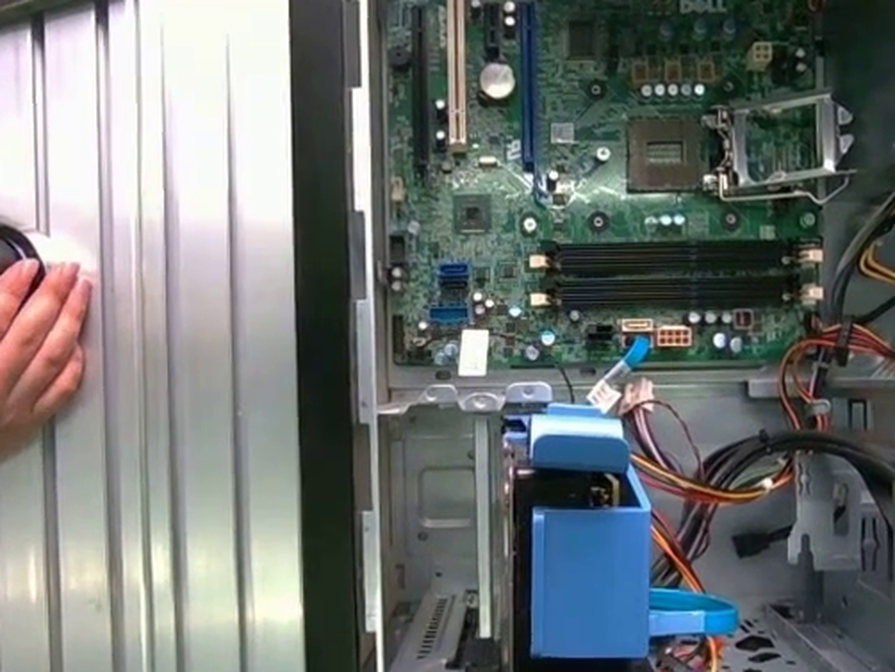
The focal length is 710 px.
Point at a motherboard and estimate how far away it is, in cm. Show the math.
Position in the image: (589, 200)
Opposite edges: (389, 164), (819, 164)
Apparent size = 819 - 389 = 430 px
Real size: about 24.4 cm
Distance = focal length * real size / apparent size = 710 * 24.4 / 430 = 40.3 cm
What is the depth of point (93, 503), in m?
0.428
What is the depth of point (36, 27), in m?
0.427
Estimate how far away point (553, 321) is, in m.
0.403
